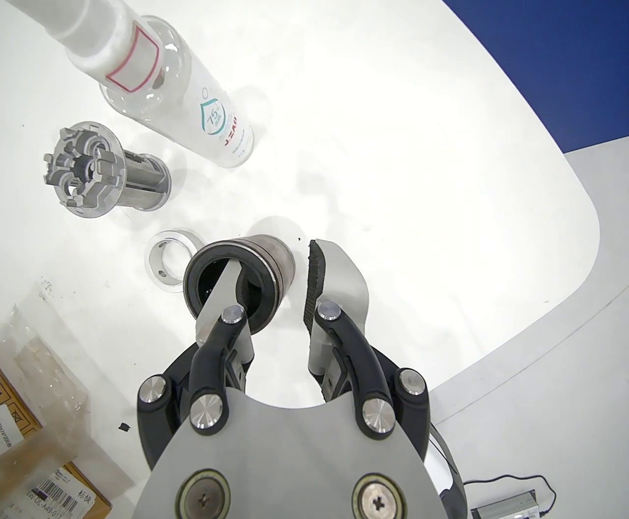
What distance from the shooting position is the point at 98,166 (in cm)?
13.0

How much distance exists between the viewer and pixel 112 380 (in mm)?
221

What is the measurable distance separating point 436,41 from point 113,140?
8.81 inches

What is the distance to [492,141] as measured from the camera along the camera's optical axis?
0.511 feet

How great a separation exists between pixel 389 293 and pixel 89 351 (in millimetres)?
281

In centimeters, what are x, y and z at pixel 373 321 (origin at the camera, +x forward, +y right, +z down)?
(18.1, 5.5, 5.4)

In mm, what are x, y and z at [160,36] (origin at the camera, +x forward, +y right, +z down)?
(81, -51, -79)

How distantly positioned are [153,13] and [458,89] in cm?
24.6

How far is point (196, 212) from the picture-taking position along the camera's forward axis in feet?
0.62

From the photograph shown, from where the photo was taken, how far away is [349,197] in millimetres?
173

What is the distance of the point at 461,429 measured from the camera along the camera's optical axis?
0.83 metres

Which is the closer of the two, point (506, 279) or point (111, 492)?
point (506, 279)

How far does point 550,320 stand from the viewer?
0.77 meters

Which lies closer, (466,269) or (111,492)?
(466,269)

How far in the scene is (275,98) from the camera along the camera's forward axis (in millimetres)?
173

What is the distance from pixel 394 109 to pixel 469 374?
1034 mm

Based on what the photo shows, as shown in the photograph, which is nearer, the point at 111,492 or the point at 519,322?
the point at 519,322

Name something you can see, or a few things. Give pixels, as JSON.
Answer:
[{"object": "small metal ring", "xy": [168, 257]}, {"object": "clear bottle", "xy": [187, 113]}, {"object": "label", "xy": [64, 496]}, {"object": "black-rimmed metal cylinder", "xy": [221, 247]}]
